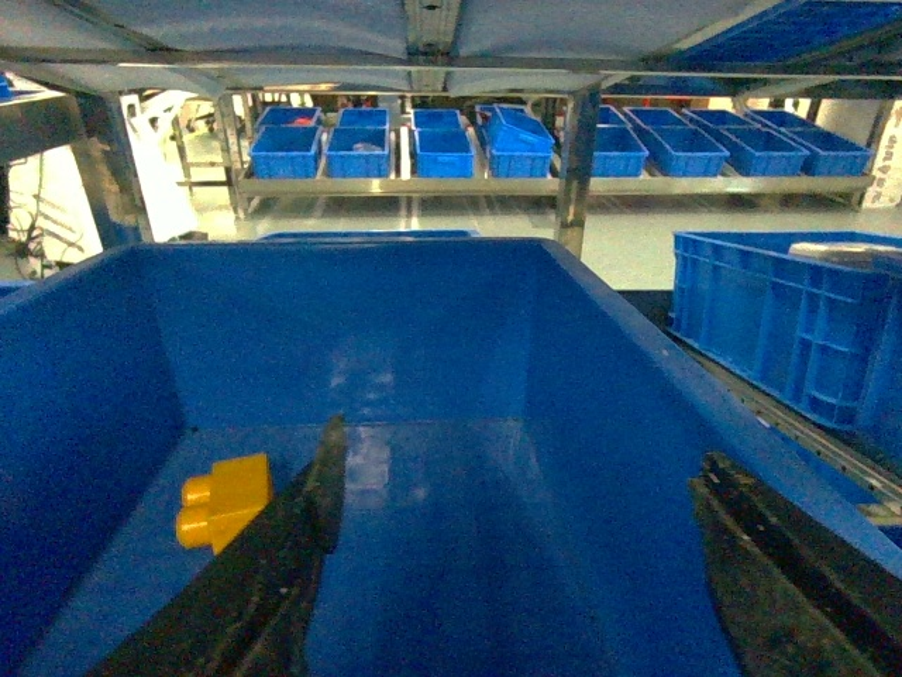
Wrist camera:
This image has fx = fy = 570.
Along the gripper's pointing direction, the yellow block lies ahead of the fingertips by nineteen centimetres.
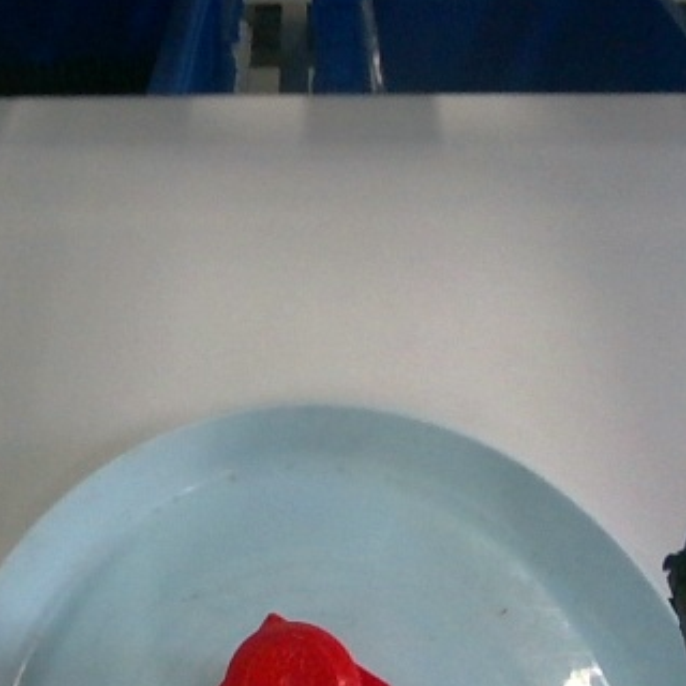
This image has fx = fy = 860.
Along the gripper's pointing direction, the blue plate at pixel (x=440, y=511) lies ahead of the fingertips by eleven centimetres.
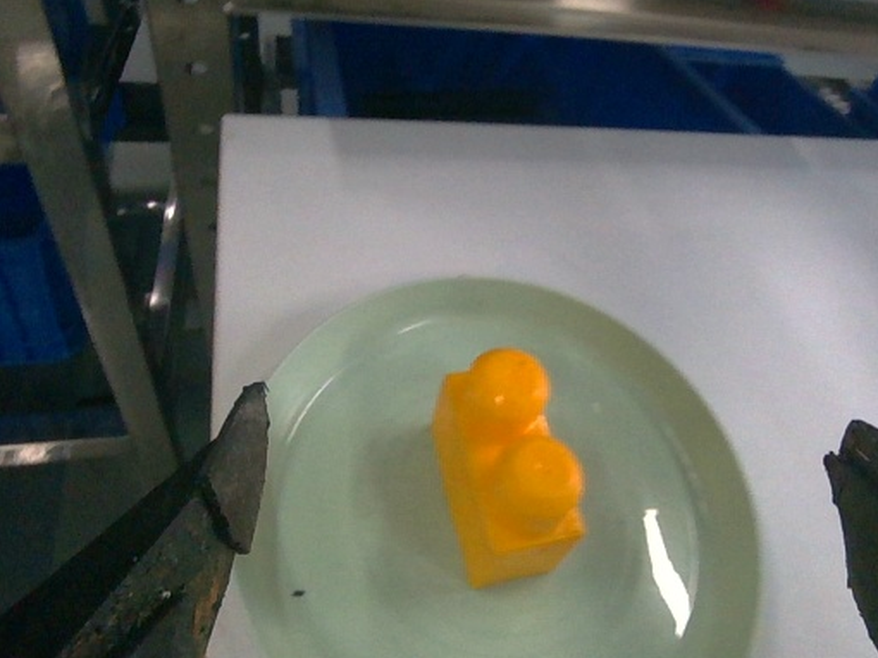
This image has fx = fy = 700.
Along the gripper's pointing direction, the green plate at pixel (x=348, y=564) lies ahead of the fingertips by eight centimetres.
